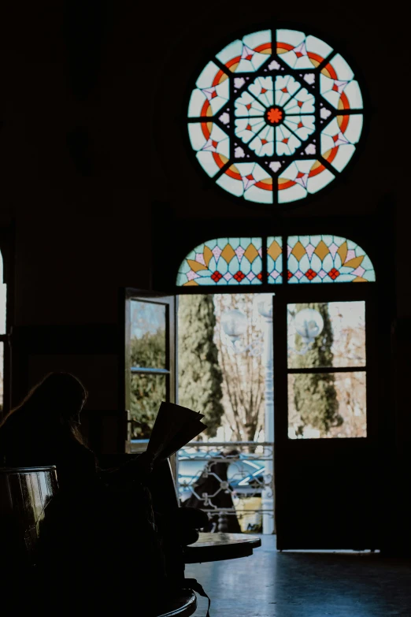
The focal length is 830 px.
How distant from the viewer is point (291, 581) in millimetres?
5520

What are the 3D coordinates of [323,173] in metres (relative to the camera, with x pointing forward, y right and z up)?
(7.11, 1.01, 1.16)

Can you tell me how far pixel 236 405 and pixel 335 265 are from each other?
10.4 metres

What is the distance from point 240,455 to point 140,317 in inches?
149

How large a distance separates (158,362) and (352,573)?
2.19 m

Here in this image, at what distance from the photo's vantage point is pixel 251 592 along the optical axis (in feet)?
17.0

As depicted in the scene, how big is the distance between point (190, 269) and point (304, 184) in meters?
1.23

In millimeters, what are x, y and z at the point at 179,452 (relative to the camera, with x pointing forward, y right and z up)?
(9719, -309, -1690)

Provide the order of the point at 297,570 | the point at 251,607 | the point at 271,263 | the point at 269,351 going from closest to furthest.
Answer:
the point at 251,607 → the point at 297,570 → the point at 271,263 → the point at 269,351

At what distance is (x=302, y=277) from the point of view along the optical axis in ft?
22.8

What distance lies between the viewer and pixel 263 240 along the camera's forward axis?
7.04m

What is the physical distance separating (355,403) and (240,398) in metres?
10.4

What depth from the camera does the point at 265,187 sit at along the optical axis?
23.6 ft

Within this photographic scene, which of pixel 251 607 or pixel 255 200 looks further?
pixel 255 200

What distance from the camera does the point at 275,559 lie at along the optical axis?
6.40m

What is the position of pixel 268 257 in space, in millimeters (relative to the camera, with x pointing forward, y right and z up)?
(7027, 538, 434)

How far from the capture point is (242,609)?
184 inches

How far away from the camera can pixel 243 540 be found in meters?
2.15

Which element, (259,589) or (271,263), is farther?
(271,263)

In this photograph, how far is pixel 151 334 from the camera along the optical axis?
6668 mm

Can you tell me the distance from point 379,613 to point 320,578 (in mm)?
1103

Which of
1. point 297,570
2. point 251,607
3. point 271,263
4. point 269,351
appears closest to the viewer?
point 251,607
